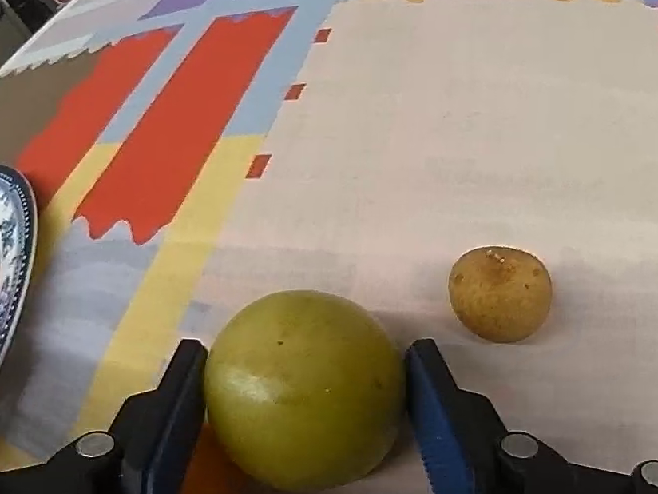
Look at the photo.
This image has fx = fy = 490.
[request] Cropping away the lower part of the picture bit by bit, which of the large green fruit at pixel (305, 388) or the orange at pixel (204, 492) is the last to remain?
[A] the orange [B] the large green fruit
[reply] B
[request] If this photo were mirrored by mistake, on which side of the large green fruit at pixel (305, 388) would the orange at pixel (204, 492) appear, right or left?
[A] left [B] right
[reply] B
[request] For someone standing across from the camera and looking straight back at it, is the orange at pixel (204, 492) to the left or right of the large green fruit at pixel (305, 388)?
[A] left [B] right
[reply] B
